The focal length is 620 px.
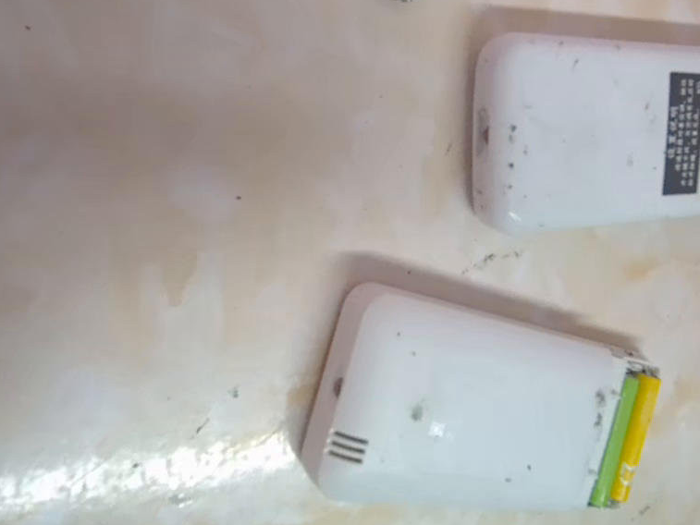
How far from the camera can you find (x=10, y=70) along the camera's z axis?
0.444 ft

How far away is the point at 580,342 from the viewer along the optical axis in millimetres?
197

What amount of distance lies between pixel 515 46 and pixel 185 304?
0.353 ft

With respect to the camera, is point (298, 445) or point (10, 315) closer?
point (10, 315)

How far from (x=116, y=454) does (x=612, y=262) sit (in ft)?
0.54

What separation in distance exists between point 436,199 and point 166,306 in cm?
7.9

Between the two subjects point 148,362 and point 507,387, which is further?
point 507,387

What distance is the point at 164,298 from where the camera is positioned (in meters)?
0.16

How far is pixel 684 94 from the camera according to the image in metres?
0.19

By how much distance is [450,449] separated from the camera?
6.97 inches

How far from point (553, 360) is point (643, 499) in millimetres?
98

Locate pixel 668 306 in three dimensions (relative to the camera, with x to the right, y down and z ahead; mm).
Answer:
(123, 15, 230)

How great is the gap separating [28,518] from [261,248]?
0.254 feet

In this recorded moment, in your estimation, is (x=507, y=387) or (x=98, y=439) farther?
(x=507, y=387)

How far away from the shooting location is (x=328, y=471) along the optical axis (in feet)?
0.55

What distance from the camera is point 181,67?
0.15 m

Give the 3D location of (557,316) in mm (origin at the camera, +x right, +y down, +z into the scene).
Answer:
(72, 17, 209)

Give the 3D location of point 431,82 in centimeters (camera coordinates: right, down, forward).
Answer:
(2.4, -4.9, 17.3)

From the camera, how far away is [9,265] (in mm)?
143

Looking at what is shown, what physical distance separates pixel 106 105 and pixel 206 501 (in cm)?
9.7

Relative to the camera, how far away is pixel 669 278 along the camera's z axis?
0.23 meters
